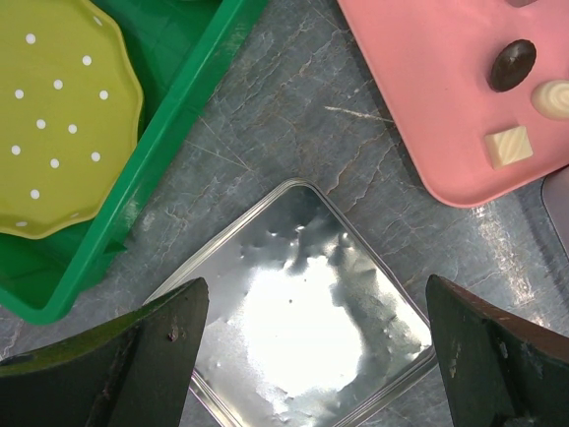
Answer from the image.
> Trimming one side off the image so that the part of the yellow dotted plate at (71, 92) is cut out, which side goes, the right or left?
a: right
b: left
b: left
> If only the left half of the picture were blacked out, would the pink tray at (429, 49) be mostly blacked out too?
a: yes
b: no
b: no
